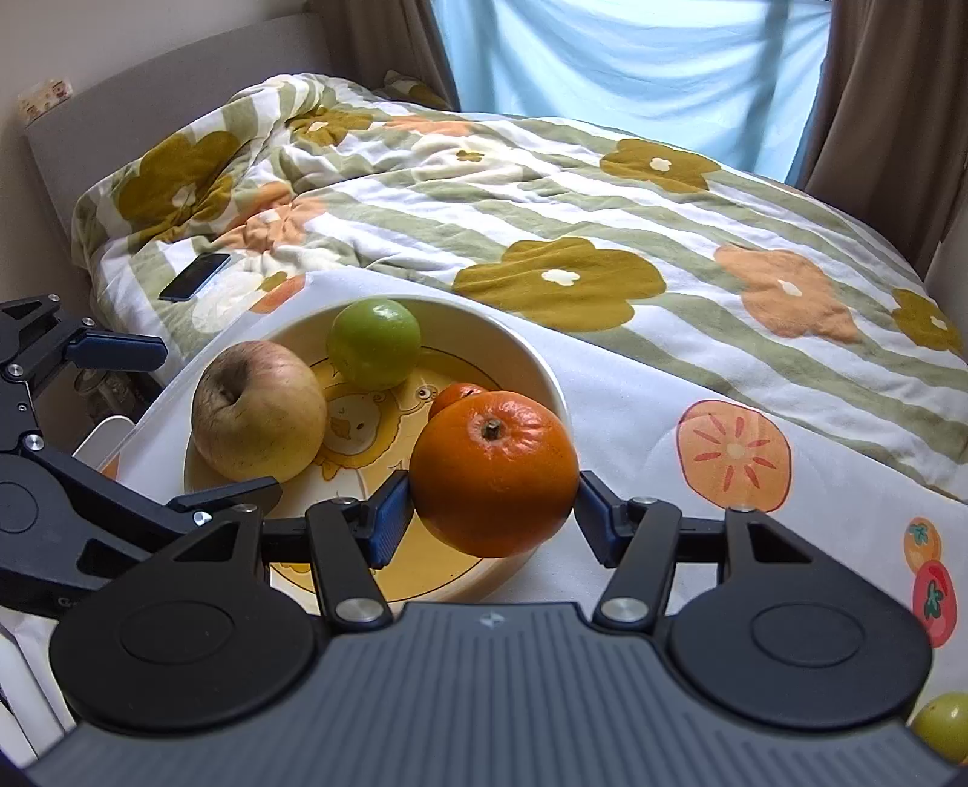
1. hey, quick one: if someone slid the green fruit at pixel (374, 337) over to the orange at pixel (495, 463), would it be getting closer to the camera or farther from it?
closer
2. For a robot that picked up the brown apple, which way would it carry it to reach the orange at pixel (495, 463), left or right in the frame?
right
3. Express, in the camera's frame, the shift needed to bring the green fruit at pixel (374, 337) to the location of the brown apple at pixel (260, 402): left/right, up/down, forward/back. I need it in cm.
left 4.0, down 3.2 and back 5.2
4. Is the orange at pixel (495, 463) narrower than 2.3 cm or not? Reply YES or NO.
NO
